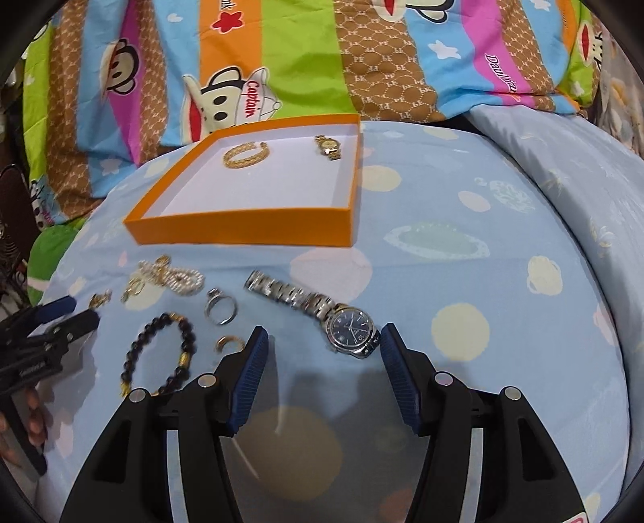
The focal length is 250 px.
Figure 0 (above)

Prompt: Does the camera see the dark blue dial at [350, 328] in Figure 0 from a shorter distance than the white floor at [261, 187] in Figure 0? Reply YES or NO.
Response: YES

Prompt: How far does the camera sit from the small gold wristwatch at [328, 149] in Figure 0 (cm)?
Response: 25.0 cm

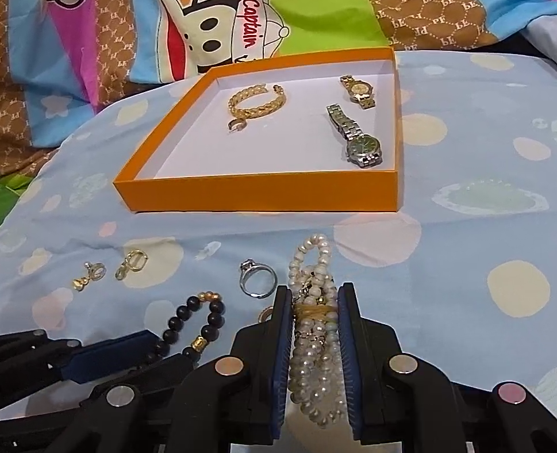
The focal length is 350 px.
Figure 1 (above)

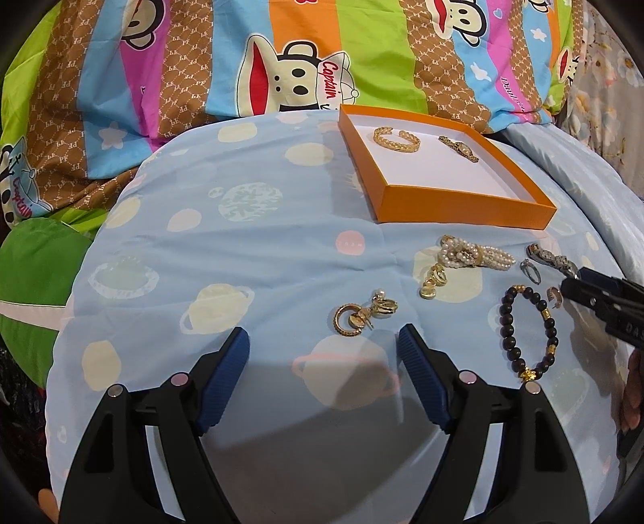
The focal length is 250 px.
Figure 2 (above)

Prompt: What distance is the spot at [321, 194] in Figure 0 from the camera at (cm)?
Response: 20.5 cm

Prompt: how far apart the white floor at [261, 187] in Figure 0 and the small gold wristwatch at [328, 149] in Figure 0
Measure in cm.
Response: 8.8 cm

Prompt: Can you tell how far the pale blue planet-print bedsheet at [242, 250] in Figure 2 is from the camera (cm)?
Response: 15.5 cm

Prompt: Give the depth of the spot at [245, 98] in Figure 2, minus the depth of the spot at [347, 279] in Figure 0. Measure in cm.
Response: 19.5 cm

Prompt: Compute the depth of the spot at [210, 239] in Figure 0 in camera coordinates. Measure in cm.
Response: 17.5 cm

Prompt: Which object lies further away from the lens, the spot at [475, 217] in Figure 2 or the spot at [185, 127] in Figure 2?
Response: the spot at [185, 127] in Figure 2

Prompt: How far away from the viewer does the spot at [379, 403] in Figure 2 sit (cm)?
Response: 10.0 cm

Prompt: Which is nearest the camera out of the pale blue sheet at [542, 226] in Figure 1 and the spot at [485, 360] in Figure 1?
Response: the spot at [485, 360] in Figure 1

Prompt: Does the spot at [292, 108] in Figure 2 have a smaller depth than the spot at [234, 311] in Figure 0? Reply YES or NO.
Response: NO

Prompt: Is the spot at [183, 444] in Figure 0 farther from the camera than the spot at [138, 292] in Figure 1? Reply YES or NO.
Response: NO

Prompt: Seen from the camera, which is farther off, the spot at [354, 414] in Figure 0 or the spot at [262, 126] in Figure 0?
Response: the spot at [262, 126] in Figure 0

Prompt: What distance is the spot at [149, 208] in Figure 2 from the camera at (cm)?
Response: 18.1 cm

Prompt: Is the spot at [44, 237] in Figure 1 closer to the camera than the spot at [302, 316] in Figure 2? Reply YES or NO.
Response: NO

